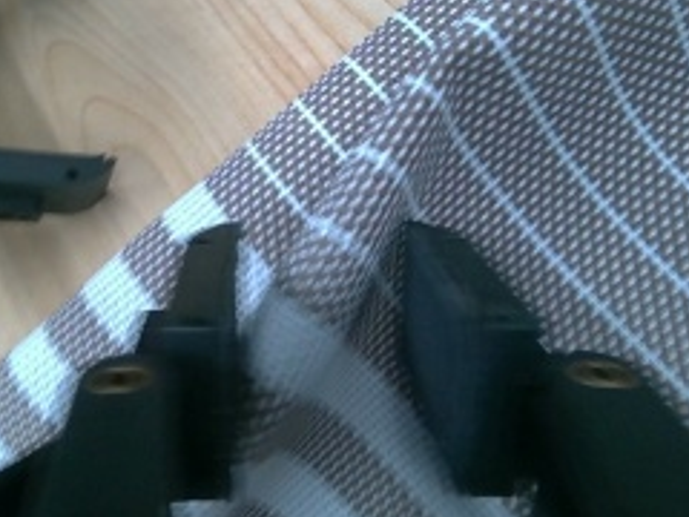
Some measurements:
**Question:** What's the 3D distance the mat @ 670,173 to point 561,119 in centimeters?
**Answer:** Approx. 2.0 centimetres.

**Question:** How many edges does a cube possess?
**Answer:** Twelve edges

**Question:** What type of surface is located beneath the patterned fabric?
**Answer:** A light wooden surface

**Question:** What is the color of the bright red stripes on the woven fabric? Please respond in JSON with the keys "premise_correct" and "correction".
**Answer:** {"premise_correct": false, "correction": "The stripes on the fabric are not bright red; they are white or pale bluish white."}

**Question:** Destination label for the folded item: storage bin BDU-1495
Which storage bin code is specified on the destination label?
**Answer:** BDU-1495

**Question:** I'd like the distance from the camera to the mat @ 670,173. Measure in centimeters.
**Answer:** Approx. 10.5 centimetres.

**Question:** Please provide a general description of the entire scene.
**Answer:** A woven fabric with a brown and white pattern and pale stripes lies on a light wooden surface. Two dark gripper fingers extend from the bottom of the view, and the fabric is bunched into a fold between them. Part of another dark object is visible at the left edge.

